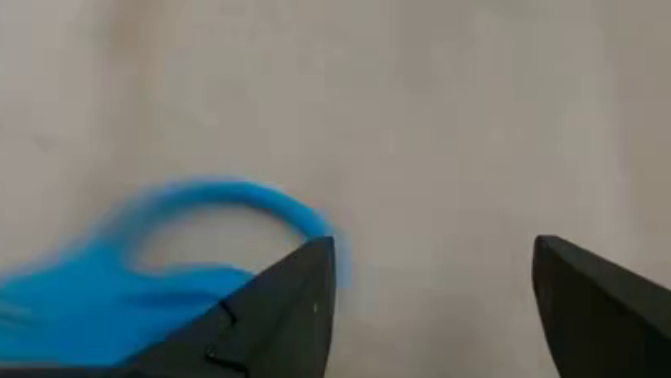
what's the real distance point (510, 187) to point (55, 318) 0.119 m
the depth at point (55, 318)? 0.128 m
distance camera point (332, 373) 0.130 m
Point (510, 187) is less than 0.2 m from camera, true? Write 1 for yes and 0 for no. 1
